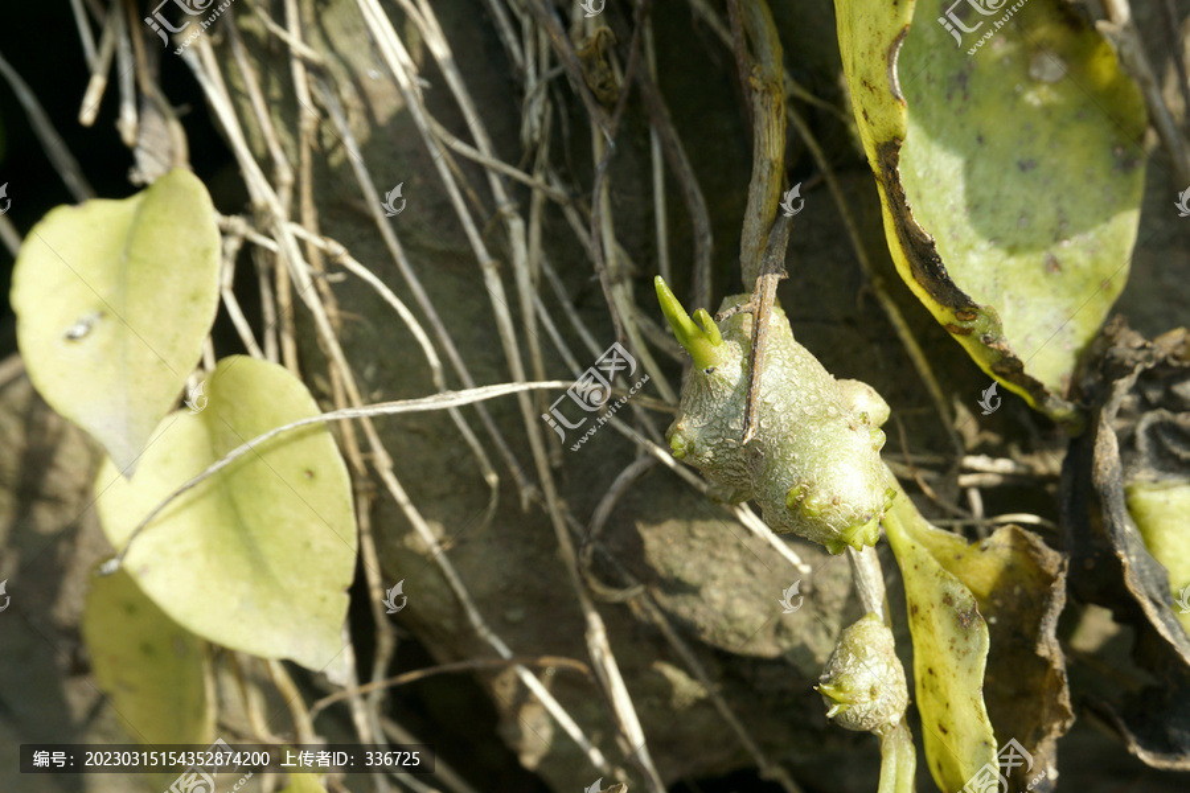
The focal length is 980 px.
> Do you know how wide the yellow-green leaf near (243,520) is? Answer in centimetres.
Something like 3.5 centimetres.
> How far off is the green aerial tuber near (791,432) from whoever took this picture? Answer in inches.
Depth: 4.4 inches.
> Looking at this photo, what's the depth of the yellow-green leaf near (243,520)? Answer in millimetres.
Looks like 148 millimetres.
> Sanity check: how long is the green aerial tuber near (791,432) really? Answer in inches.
1.6 inches, roughly.
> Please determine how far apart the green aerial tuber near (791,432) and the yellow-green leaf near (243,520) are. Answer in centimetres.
Roughly 8.5 centimetres in a straight line.
